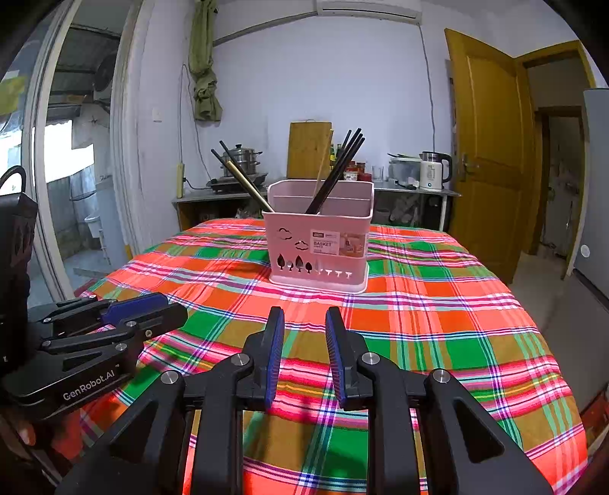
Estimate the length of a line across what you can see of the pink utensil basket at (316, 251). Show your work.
Real span ~ 13.8 cm
Edge pixels: (266, 230), (367, 238)
Span in the image = sqrt((367 - 266)**2 + (238 - 230)**2) = 101 px
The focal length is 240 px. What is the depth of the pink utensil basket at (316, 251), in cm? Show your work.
Depth = focal length * real span / span in the image = 240 * 13.8 / 101 = 32.8 cm
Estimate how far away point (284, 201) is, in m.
0.34
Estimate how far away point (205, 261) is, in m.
0.41
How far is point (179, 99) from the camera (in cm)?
121.0
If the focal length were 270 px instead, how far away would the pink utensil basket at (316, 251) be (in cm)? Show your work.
Depth = focal length * real span / span in the image = 270 * 13.8 / 101 = 36.9 cm
